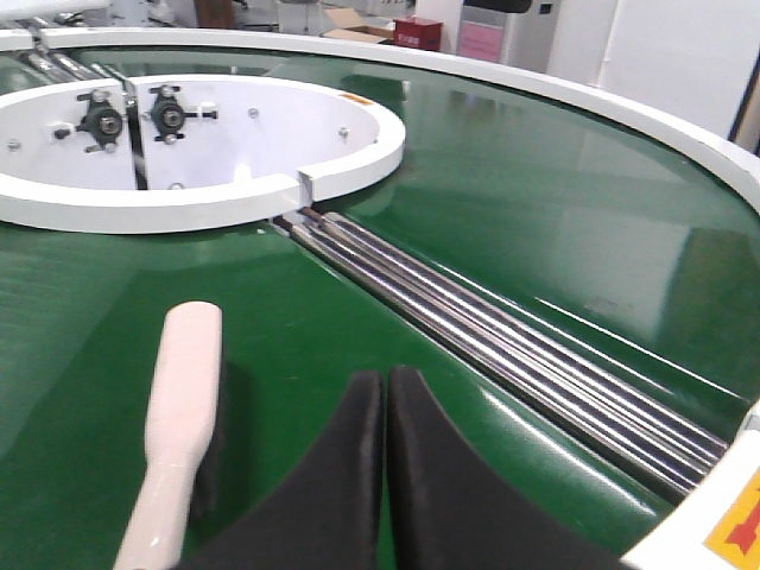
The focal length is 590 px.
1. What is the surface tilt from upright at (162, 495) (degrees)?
77°.
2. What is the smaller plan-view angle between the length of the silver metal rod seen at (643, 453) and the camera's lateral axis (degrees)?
50°.
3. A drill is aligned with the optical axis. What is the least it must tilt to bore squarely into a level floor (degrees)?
59°.
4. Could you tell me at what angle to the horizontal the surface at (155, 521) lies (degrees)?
14°.
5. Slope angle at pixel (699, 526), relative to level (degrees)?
6°.
